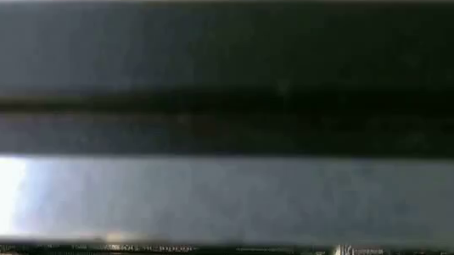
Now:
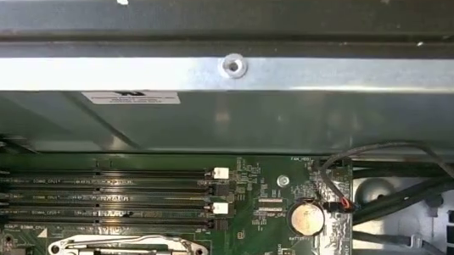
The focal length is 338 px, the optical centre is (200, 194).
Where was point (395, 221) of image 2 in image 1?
out of view
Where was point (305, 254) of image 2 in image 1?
out of view
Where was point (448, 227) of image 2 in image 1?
out of view
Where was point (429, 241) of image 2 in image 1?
out of view
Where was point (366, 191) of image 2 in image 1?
out of view
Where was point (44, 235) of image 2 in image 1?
out of view
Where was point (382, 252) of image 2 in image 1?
out of view
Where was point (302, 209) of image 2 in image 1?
out of view
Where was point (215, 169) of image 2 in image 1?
hidden
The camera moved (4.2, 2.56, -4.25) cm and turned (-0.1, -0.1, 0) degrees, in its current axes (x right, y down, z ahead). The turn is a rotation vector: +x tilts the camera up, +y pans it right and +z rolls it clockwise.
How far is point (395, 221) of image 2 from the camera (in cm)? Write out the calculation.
Same point in image 1: out of view, so can't triangulate
Estimated depth ≈ 22.8 cm
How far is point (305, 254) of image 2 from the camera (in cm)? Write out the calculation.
Same point in image 1: out of view, so can't triangulate
Estimated depth ≈ 21.3 cm
